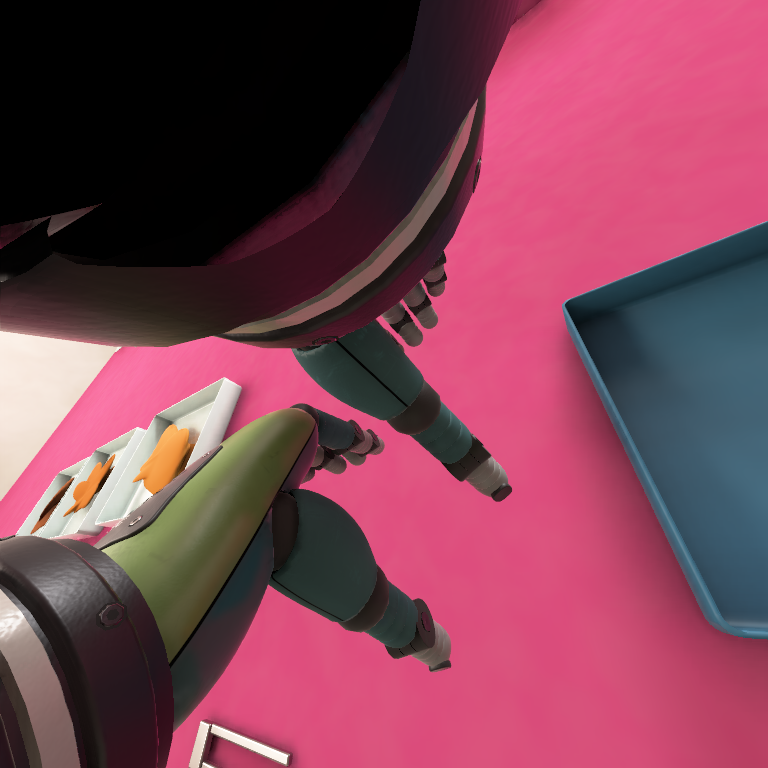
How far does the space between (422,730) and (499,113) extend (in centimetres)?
106.6

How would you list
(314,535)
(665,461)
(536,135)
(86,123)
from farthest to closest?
(536,135)
(665,461)
(314,535)
(86,123)

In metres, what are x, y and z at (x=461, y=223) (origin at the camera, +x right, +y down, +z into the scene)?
(0.146, -0.302, 0.557)

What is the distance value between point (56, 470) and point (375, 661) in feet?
7.107

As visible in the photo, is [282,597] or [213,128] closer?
[213,128]

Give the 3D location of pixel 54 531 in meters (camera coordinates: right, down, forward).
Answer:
(-1.049, 0.469, 0.942)

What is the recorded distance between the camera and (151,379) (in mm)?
1389

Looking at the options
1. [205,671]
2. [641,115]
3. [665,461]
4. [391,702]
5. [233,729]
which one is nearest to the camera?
[205,671]

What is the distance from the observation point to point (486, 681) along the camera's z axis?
0.715 feet

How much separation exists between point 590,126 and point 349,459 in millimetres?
659

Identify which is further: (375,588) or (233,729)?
(233,729)

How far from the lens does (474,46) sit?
1.6 centimetres

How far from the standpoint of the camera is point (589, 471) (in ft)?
0.813

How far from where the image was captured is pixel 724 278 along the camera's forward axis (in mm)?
262

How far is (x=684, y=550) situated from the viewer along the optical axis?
17.0 cm

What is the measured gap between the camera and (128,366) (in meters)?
2.004

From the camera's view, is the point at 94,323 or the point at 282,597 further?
the point at 282,597

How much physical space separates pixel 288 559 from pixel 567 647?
235 mm

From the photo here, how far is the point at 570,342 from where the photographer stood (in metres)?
0.315

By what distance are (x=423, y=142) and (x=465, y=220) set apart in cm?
62.9

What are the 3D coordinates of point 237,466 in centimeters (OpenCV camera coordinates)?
(-4.4, 2.5, 8.9)

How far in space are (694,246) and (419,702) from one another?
48.2 cm

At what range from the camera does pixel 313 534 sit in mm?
88
